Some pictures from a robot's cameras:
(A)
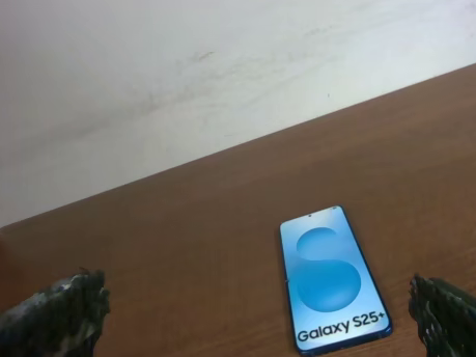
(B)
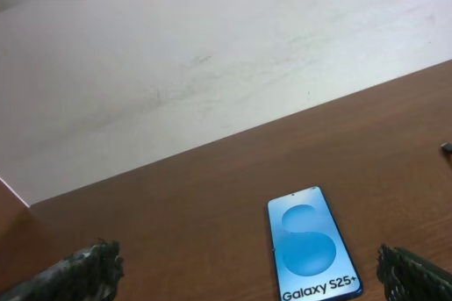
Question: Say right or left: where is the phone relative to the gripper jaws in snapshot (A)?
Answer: right

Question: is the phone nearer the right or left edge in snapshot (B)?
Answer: right

